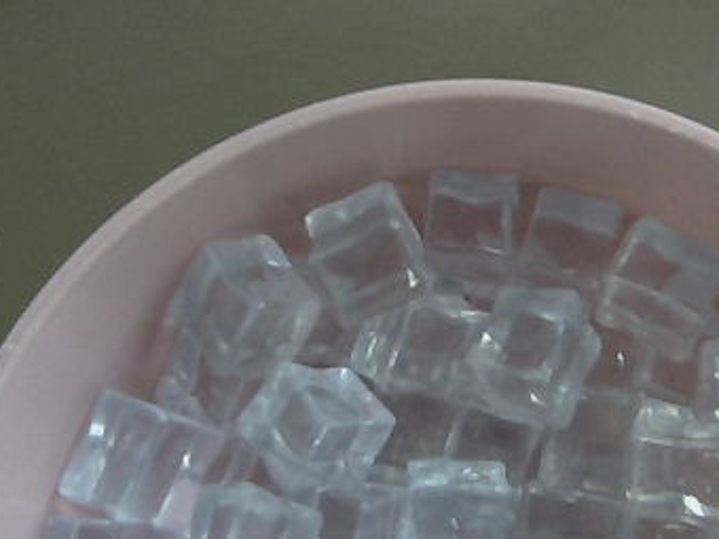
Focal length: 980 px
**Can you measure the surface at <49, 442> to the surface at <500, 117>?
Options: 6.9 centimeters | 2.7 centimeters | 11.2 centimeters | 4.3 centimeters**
11.2 centimeters

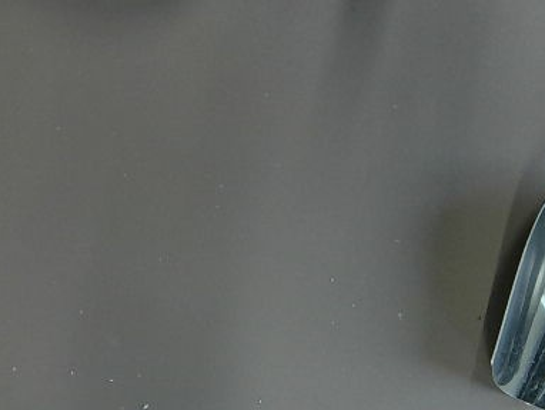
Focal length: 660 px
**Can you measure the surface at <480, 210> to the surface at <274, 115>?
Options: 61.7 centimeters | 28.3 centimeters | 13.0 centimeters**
13.0 centimeters

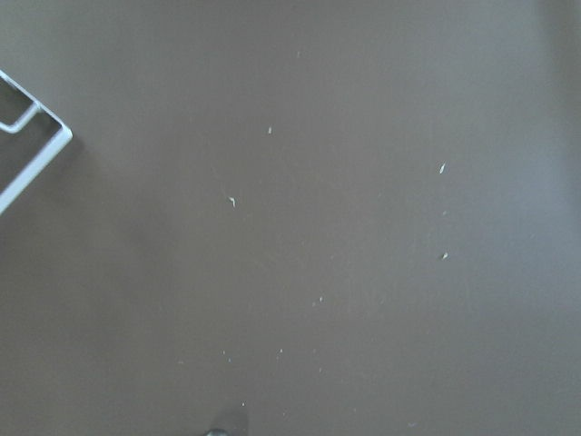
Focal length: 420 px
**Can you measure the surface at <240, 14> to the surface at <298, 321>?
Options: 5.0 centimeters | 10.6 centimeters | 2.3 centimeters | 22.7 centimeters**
22.7 centimeters

